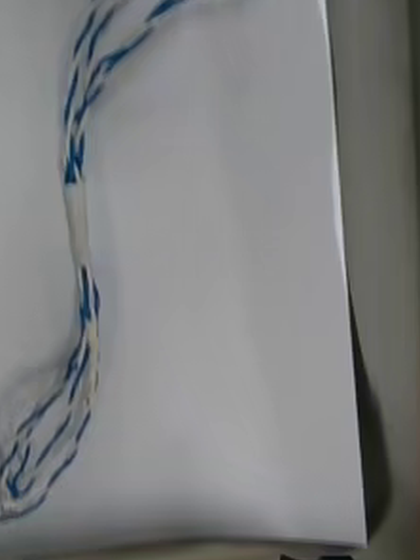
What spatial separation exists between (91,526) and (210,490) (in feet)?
0.114

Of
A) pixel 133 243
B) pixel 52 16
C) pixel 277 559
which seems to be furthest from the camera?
pixel 277 559

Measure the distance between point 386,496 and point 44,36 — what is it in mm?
141

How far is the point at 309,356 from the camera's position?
195 mm

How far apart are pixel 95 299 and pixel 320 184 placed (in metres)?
0.061

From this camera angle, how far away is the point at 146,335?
7.47 inches

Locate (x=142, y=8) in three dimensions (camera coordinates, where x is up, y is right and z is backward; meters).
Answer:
(0.060, -0.015, -0.160)

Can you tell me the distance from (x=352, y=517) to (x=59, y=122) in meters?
0.130

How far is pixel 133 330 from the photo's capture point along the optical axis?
18.9 cm

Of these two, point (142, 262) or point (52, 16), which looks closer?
point (52, 16)

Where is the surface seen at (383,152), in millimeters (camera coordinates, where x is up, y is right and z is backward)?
(28, 37, -167)

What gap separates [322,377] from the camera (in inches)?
7.76

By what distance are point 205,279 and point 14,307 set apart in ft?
0.157

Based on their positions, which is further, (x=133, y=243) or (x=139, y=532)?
(x=139, y=532)

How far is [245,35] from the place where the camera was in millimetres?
164

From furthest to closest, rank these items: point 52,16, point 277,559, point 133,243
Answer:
point 277,559
point 133,243
point 52,16

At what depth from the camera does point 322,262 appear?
0.611ft

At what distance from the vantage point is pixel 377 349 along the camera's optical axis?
189 mm

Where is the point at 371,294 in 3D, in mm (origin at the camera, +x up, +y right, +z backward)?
(-3, 38, -185)

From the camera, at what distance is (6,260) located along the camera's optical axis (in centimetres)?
17.8

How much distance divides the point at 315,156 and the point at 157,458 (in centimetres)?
9.0

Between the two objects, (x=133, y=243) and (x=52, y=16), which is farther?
(x=133, y=243)

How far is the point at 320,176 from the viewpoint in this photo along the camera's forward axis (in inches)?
7.02
